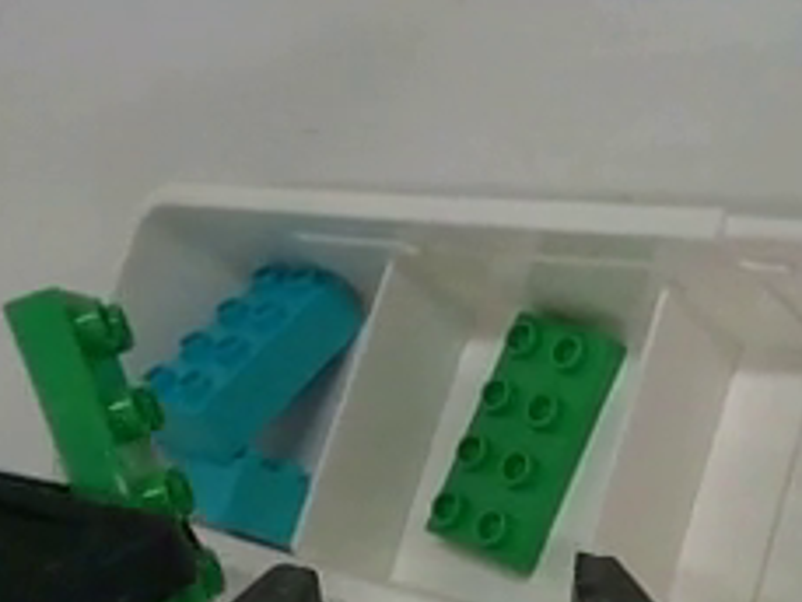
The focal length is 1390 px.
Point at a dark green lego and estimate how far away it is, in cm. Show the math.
Pixel: (523, 453)
Endpoints: (476, 555), (574, 322)
Apparent span = √((574 - 476)² + (555 - 322)²) = 253 px
Physical span ≈ 6.3 cm
Depth = focal length × physical span / apparent span = 1390 × 6.3 / 253 = 34.6 cm
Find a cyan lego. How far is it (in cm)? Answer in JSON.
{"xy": [243, 369], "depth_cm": 38.4}
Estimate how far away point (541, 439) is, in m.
0.350
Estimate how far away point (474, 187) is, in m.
0.414
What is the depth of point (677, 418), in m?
0.317
